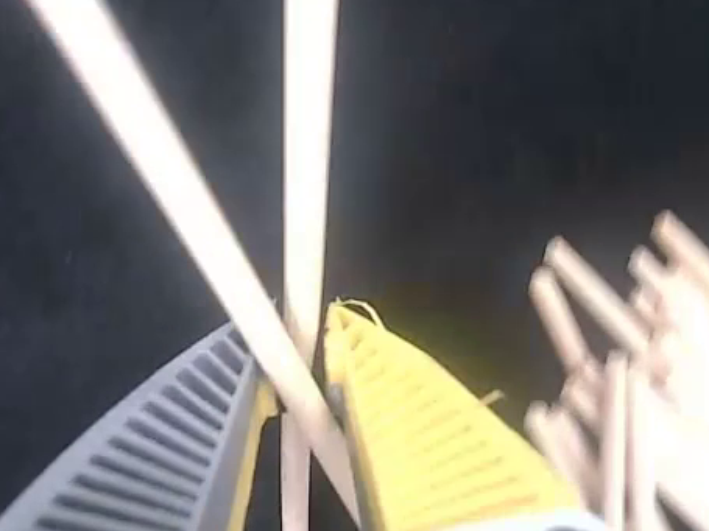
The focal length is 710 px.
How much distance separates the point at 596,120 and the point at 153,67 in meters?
0.100

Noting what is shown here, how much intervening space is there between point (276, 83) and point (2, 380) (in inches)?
3.47

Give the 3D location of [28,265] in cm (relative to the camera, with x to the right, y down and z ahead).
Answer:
(-6.9, 0.0, 15.3)

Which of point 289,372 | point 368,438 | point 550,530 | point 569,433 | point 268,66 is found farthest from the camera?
point 569,433

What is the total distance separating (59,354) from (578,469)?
128 millimetres

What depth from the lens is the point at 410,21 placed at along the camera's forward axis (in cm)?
15.2

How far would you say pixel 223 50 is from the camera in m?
0.148

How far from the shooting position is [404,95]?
0.511ft

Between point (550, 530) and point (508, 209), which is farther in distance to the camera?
point (508, 209)

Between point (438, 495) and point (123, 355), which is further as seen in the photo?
point (123, 355)

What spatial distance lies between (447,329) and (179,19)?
0.092 m

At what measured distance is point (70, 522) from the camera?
0.267 feet

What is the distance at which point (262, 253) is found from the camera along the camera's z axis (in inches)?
6.28

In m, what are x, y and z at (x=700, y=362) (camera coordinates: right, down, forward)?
(0.087, 0.024, 0.181)

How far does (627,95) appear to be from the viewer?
0.163m

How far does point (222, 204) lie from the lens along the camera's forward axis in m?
0.155

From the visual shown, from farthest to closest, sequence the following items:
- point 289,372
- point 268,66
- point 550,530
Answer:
point 268,66, point 289,372, point 550,530

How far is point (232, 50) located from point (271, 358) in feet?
0.222

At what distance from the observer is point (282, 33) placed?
0.489 feet

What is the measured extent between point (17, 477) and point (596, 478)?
138mm

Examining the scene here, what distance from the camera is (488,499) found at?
0.087 meters

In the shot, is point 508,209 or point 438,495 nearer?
point 438,495

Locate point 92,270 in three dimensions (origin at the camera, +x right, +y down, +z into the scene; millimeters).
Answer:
(-57, 1, 155)
